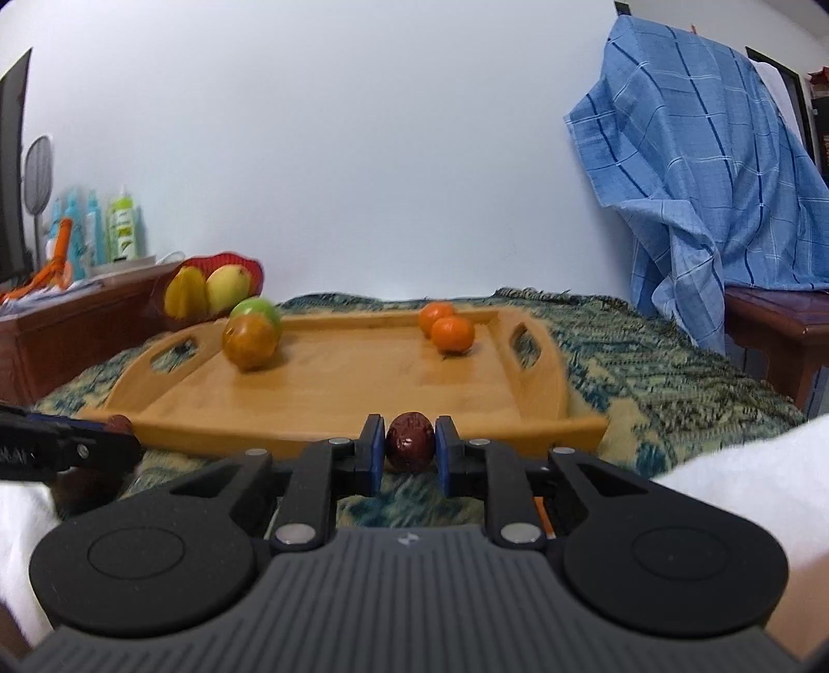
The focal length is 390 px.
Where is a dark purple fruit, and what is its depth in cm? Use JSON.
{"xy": [410, 438], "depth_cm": 12.8}
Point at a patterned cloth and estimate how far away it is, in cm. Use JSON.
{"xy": [686, 146], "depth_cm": 53.9}
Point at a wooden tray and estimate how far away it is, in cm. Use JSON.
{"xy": [338, 370], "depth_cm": 33.4}
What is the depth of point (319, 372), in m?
0.334
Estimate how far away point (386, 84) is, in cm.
70.1
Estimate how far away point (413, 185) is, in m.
0.757
